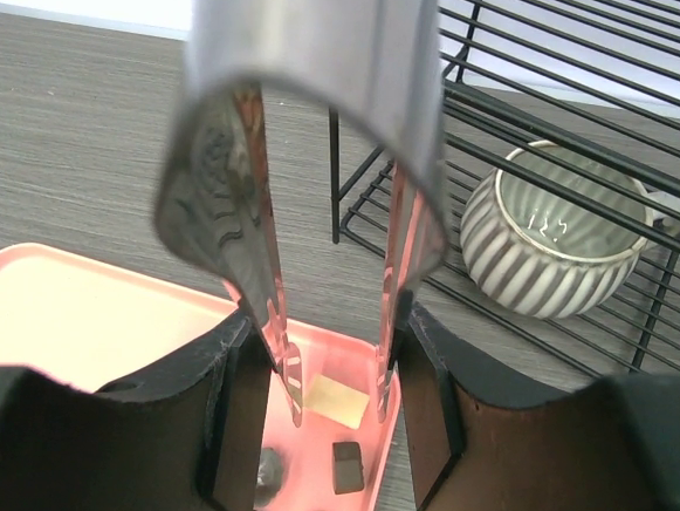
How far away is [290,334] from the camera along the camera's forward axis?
304mm

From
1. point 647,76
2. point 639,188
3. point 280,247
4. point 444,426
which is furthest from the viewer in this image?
point 647,76

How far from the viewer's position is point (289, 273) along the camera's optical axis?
332 millimetres

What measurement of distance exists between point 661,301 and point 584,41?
0.729 feet

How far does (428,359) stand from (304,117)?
13.96 inches

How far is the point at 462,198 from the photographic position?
1.179 ft

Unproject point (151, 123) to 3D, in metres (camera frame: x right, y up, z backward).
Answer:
(-0.169, 0.118, -0.411)

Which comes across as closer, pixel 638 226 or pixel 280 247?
pixel 638 226

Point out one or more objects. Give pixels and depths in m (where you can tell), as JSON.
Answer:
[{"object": "striped bowl", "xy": [553, 243]}, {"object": "cream chocolate", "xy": [340, 400], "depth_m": 0.277}, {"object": "pink tray", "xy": [73, 325], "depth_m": 0.309}, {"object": "black wire rack", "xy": [334, 172]}]

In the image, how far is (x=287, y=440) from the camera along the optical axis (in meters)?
0.27

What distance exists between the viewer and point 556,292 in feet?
0.80

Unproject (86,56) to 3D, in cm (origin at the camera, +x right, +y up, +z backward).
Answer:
(-25.7, 20.1, -46.0)

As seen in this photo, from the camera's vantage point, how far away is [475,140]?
1.299 feet

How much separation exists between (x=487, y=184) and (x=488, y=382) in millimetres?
203

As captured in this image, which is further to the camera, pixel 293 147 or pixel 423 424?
pixel 293 147

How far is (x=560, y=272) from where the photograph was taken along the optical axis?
0.771 feet

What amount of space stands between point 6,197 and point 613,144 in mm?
510

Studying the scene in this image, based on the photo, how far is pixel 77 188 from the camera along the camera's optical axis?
373mm
